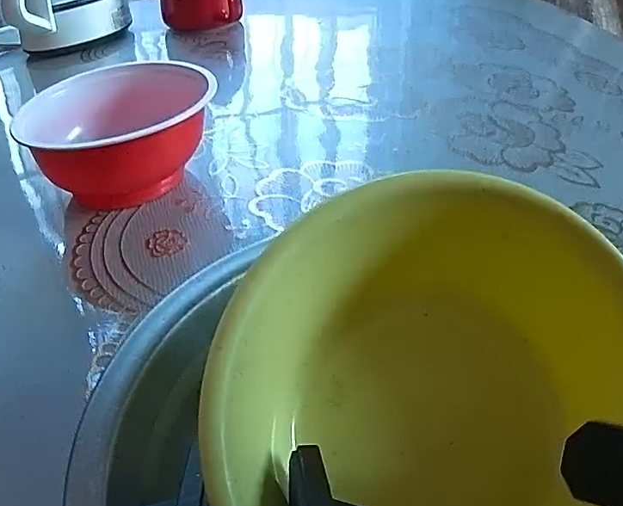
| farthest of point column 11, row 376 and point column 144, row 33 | point column 144, row 33 |
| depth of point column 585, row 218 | 28.3 centimetres |
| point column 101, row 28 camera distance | 50.5 centimetres |
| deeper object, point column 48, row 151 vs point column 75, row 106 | point column 75, row 106 |
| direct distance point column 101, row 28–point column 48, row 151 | 35.3 centimetres |
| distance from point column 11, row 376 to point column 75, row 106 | 18.1 centimetres |
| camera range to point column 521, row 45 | 54.7 centimetres |
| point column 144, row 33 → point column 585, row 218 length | 49.1 centimetres |
